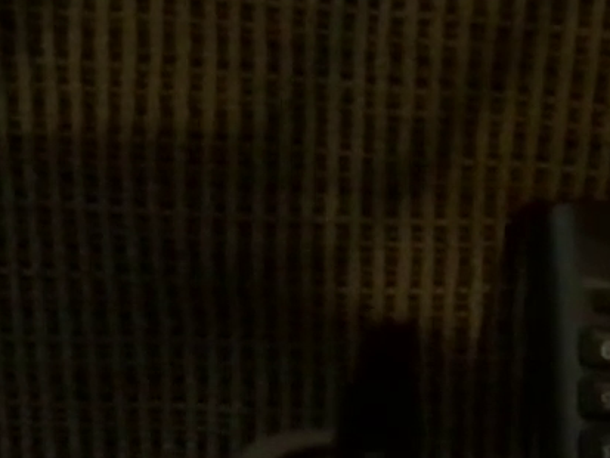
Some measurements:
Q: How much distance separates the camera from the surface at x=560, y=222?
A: 20.7 cm
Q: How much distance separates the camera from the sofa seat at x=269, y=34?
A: 21.6 cm
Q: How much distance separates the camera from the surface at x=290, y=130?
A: 22.1 cm
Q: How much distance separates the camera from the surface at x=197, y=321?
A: 23.5 cm
